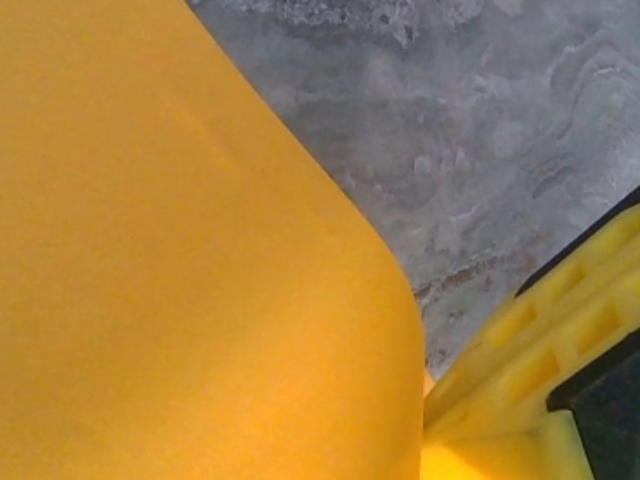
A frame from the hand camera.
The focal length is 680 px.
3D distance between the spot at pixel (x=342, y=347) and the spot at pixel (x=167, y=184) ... 4.8 cm
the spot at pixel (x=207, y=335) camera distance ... 13.3 cm
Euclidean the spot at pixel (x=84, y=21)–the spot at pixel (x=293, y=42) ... 4.1 cm
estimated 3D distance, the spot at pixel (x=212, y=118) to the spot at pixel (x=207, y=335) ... 4.2 cm
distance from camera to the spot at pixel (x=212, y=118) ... 13.8 cm
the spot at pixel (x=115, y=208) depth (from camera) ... 12.8 cm
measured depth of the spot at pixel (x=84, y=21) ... 13.0 cm
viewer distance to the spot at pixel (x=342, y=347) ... 14.4 cm
